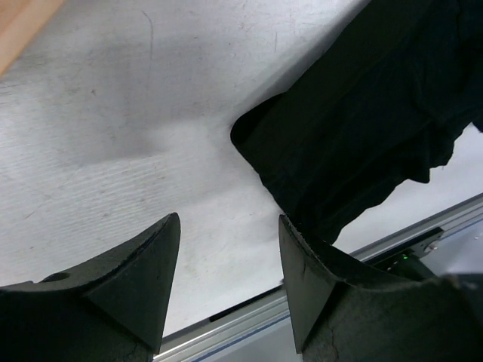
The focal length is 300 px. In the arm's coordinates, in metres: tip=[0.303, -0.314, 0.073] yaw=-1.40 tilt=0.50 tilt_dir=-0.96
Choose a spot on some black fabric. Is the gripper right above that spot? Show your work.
Black fabric: at (376, 115)
Where the gripper would land: (193, 160)
Error right in the image ≈ 0.140 m
Error up in the image ≈ 0.008 m
Image right, in the arm's axes = (cos(yaw), sin(yaw)) = (cos(-1.40), sin(-1.40)) = (0.170, -0.985)
Image up, in the arm's axes = (-sin(yaw), cos(yaw)) = (0.985, 0.170)
Move = error right · image right + error up · image up = 0.140 · (0.170, -0.985) + 0.008 · (0.985, 0.170) = (0.032, -0.137) m
Target = tip + move = (0.303, -0.314) + (0.032, -0.137) = (0.335, -0.451) m
Length of the move = √(0.032² + (-0.137)²) = 0.141 m
Lined up (within 0.02 m)? 0.141 ≥ 0.02, so no
